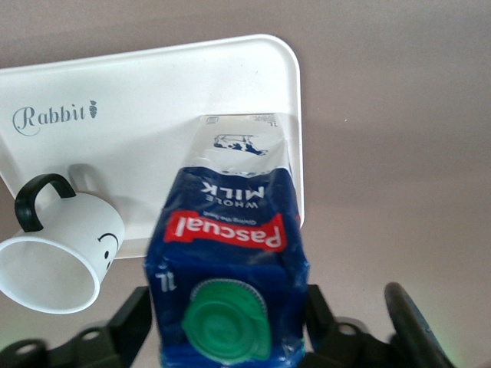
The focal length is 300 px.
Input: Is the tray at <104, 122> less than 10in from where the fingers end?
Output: Yes
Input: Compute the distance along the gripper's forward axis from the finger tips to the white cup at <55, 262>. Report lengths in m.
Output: 0.139m
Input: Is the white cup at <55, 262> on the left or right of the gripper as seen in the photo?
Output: Left
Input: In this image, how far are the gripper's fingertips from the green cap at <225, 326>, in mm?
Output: 45mm
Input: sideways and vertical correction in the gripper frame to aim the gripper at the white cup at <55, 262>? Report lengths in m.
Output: 0.186m left / 0.036m down
